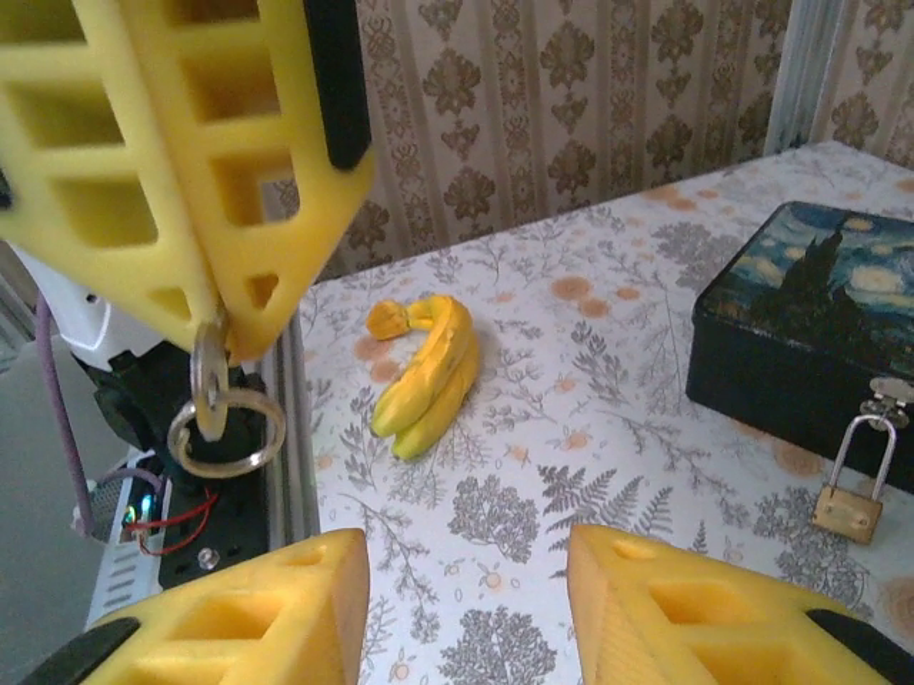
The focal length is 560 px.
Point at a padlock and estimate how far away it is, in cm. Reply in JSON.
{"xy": [849, 514], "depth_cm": 31.7}
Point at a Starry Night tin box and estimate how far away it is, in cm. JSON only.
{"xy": [804, 320], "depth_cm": 34.8}
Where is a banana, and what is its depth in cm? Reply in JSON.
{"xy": [426, 431], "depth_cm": 41.4}
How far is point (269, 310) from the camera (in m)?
0.083
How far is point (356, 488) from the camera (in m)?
0.409
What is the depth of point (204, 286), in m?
0.078
